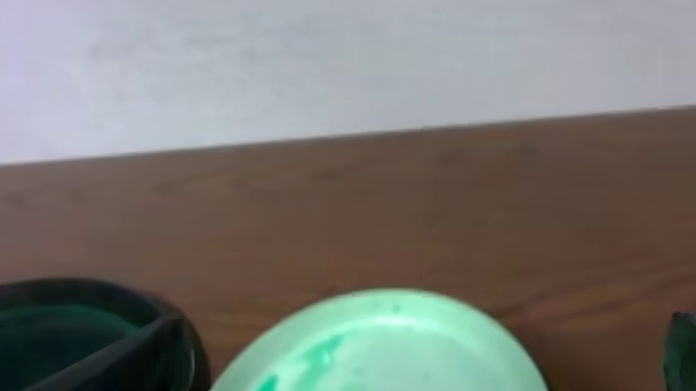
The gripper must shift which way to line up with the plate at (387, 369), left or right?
left
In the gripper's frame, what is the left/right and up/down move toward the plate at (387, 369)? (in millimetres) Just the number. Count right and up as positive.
-20, -157
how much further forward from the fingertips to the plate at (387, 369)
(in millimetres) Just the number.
148
